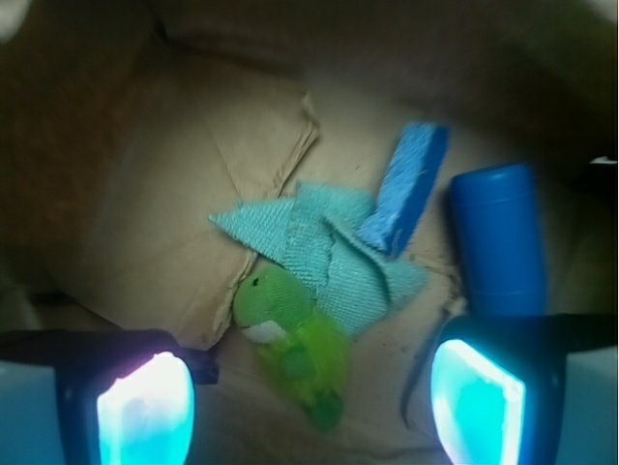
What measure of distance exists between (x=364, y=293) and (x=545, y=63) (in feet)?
0.416

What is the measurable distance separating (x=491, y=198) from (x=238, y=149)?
128mm

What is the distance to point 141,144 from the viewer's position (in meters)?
0.176

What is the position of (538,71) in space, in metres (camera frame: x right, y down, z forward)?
(0.108, -0.073, 0.130)

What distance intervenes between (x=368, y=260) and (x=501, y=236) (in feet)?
0.202

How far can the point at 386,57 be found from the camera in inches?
6.17

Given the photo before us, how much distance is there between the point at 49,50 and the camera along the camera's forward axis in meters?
0.126

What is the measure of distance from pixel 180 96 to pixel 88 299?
124mm

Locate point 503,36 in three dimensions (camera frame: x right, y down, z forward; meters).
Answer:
(0.089, -0.085, 0.124)

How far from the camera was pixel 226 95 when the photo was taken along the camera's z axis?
0.578 ft

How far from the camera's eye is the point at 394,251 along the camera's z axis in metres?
0.138

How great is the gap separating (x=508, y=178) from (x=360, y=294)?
85mm

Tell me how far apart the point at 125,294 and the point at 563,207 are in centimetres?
24.2

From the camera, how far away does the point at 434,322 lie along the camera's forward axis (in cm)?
16.0

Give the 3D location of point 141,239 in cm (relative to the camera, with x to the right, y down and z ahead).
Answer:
(-8.2, 0.1, 17.0)

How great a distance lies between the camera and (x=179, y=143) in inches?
6.88

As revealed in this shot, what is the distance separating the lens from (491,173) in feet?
0.465

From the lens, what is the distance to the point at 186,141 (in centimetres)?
17.5
